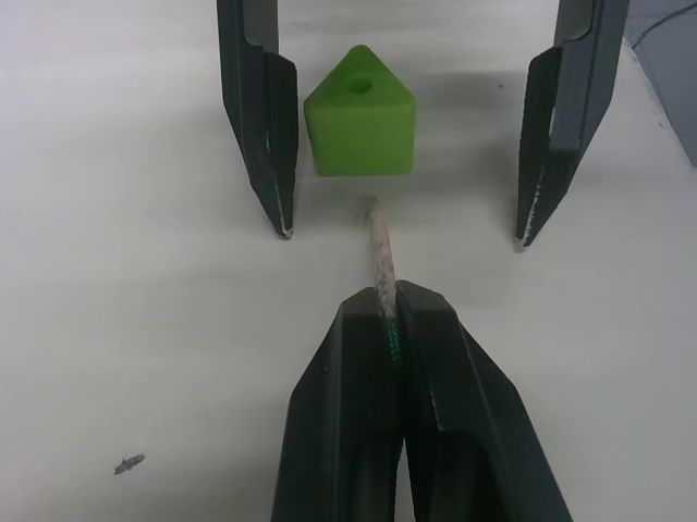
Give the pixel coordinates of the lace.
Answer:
(379, 261)

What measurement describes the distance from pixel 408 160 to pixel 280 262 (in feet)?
0.16

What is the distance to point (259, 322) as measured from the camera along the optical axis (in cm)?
10.9

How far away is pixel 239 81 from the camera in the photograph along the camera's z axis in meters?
0.11

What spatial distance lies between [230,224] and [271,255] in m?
0.02

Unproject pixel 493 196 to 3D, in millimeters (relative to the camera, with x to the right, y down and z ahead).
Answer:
(43, -19, 126)

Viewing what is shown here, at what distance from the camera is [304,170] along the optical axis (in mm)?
138

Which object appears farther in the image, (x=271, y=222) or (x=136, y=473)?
(x=271, y=222)

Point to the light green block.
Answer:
[362,112]

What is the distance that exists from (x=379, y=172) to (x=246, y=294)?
0.06 metres

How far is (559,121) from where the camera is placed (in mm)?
101

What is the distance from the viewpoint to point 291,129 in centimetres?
12.1

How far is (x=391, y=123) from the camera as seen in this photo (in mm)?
121

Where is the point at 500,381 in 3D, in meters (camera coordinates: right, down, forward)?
(0.023, 0.019, 0.066)

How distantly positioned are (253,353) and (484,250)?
2.62 inches

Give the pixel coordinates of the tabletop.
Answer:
(130, 272)

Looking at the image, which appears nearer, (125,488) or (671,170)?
(125,488)

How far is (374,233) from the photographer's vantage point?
0.12m

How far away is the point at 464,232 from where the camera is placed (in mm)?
120

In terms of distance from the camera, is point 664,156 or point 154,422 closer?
point 154,422
